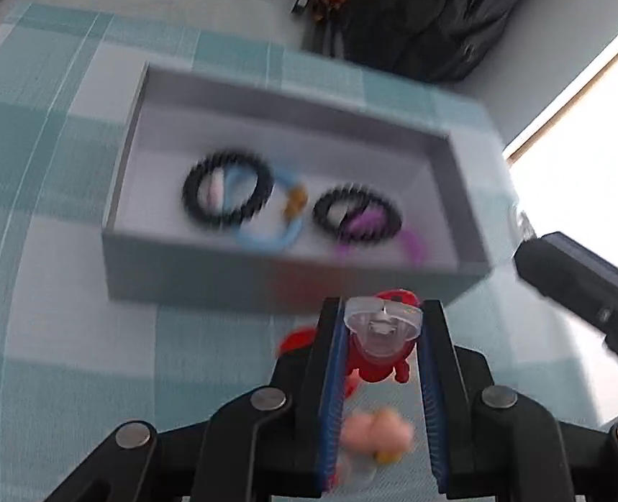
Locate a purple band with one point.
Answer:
(416,245)

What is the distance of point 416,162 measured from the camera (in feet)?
0.884

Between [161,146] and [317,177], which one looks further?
[317,177]

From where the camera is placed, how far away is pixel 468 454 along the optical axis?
0.218 ft

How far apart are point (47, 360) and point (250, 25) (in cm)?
104.2

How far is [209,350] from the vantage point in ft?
0.669

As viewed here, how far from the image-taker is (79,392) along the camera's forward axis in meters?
0.170

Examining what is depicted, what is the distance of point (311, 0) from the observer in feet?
3.470

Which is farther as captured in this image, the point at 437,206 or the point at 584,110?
the point at 584,110

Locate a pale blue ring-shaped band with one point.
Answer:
[269,234]

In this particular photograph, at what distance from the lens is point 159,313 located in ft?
0.665

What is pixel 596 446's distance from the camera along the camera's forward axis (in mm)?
63

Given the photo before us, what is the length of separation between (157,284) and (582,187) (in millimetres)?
623

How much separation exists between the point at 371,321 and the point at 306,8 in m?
1.179

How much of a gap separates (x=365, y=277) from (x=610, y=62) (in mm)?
396

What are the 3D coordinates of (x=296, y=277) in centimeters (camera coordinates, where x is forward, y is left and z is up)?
(18.6, 0.5, -1.1)

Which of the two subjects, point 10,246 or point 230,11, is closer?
point 10,246

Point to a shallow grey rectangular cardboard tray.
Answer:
(455, 213)

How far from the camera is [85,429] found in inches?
6.44

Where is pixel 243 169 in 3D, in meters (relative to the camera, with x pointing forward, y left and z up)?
(0.244, 0.037, 0.045)
